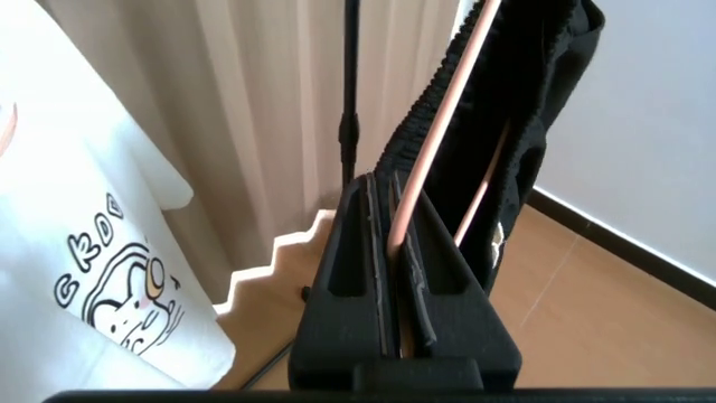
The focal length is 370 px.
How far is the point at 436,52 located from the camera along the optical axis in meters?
1.083

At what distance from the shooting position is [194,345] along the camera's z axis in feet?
1.939

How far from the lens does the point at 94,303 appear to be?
368 mm

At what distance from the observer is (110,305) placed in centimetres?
39.2

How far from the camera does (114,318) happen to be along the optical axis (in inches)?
16.06
